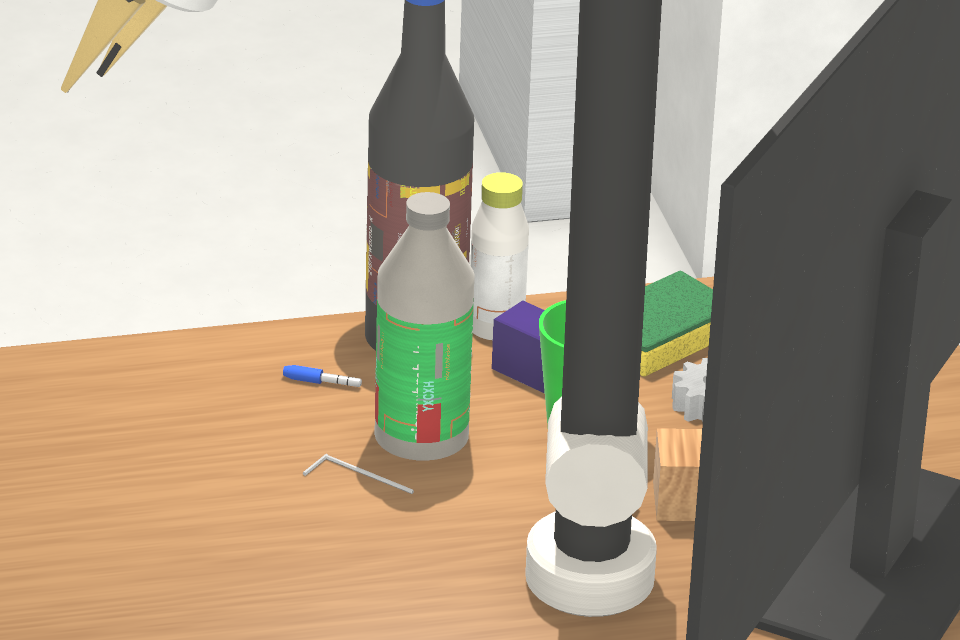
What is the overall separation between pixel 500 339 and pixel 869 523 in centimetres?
35.0

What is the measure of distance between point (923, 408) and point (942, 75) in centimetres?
23.2

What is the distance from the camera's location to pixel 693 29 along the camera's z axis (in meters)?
4.166

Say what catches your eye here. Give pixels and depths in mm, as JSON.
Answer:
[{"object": "plug", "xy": [318, 376], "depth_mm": 2687}, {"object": "bottle", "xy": [424, 337], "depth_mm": 2560}]

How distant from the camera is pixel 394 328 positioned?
256.4cm

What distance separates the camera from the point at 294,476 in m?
2.594

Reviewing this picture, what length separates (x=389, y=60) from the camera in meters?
4.679

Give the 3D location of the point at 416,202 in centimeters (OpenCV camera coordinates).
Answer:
(-4.4, -8.1, 254.1)

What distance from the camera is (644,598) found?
2.478m

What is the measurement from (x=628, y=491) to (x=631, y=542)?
0.075 meters

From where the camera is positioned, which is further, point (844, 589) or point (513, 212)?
point (513, 212)

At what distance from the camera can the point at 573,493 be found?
95.22 inches

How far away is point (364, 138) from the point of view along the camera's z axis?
4.510m

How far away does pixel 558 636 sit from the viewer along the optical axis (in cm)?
244.8

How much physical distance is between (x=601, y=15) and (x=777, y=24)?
1.853 metres

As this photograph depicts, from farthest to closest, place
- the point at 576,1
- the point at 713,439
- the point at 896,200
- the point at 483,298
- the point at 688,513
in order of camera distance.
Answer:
the point at 576,1
the point at 483,298
the point at 688,513
the point at 896,200
the point at 713,439

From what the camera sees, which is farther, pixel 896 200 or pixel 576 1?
pixel 576 1

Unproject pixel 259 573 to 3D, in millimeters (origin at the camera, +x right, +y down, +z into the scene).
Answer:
(-149, 172, 2497)
